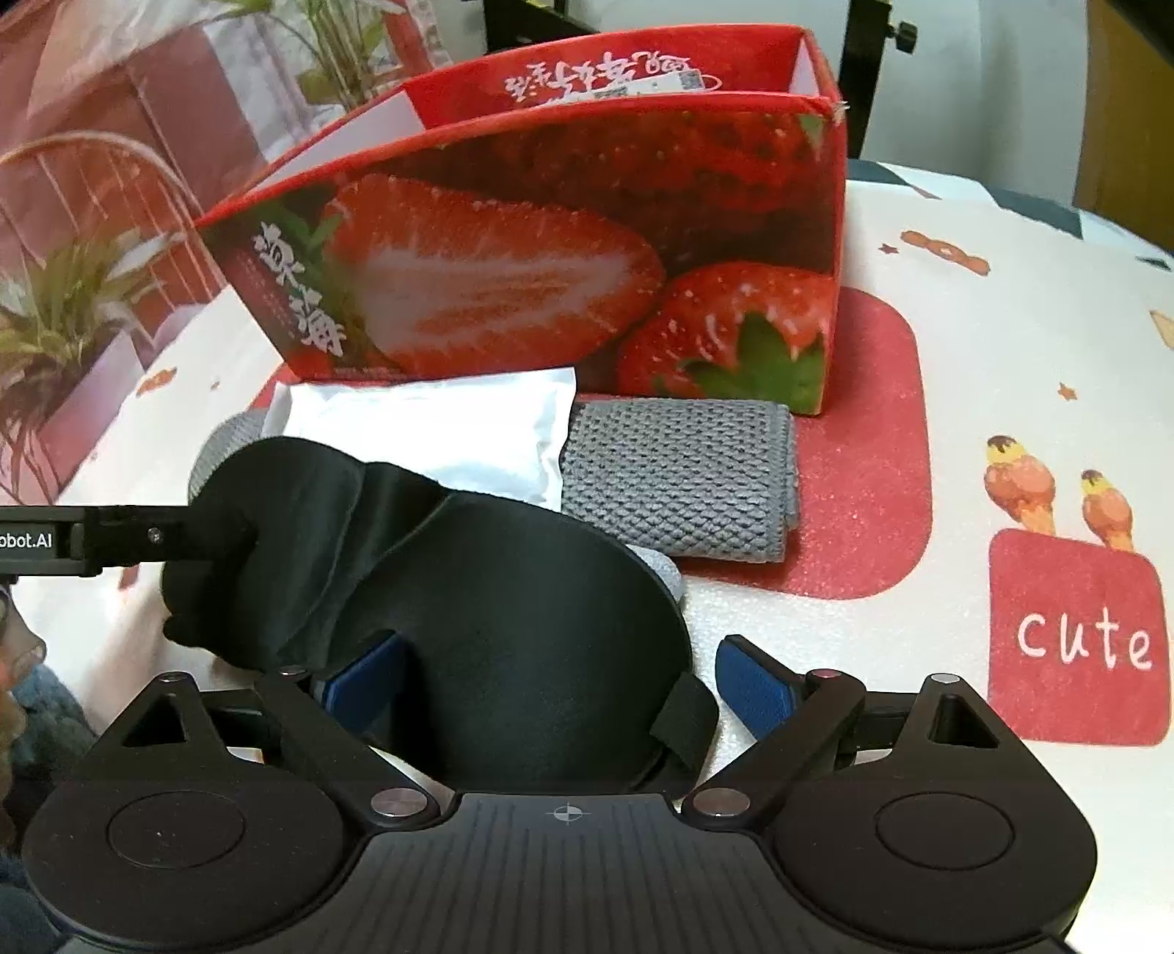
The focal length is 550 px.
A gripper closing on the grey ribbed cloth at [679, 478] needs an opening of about 3.0 inches.
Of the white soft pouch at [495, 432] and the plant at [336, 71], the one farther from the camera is the plant.
